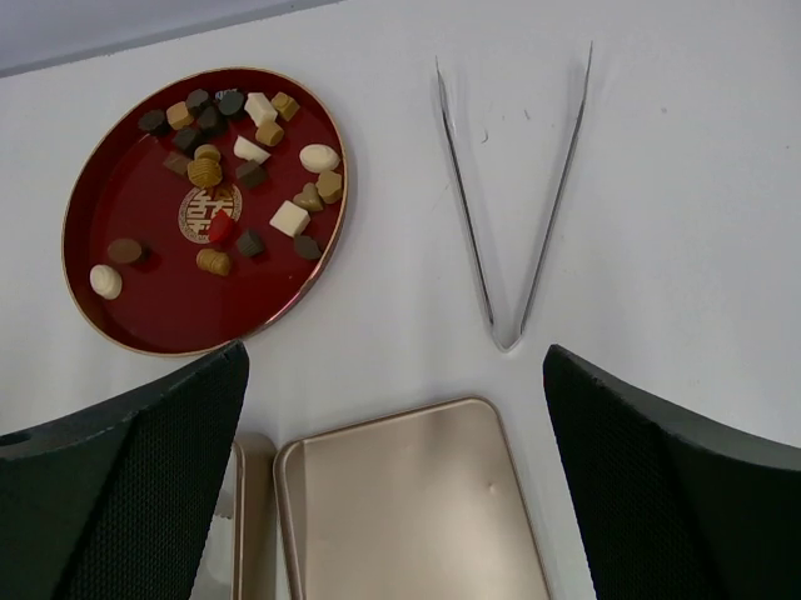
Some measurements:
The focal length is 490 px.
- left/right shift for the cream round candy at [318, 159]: 3.0 inches to the left.
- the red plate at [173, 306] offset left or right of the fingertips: 8.4 inches to the left.
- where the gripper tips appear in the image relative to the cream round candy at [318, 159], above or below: Below.
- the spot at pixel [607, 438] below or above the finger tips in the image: Below.
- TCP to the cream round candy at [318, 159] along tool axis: 12.2 inches.
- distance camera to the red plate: 18.0 inches.
